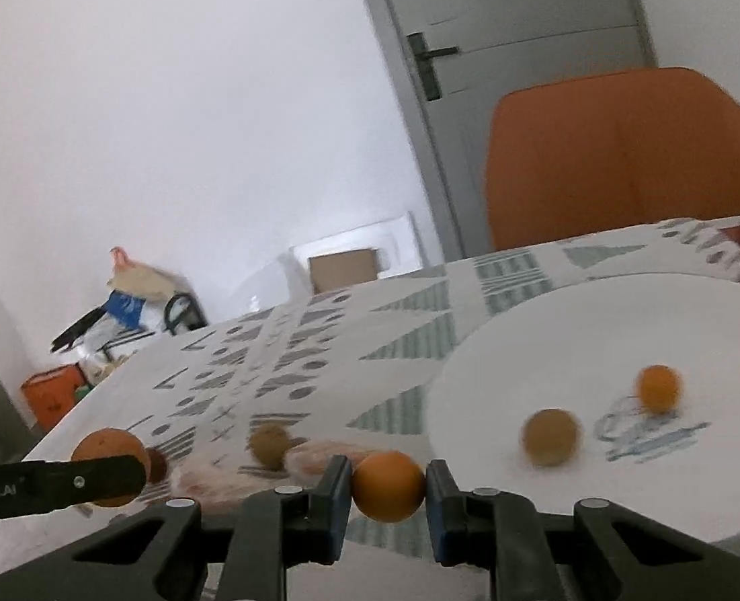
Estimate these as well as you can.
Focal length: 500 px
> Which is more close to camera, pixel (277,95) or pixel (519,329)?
pixel (519,329)
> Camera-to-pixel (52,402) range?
211.7 cm
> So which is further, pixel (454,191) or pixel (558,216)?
pixel (454,191)
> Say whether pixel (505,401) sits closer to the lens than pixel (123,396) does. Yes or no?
yes
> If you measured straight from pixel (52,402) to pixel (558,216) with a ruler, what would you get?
243.7 cm
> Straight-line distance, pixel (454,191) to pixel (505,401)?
145.7 cm
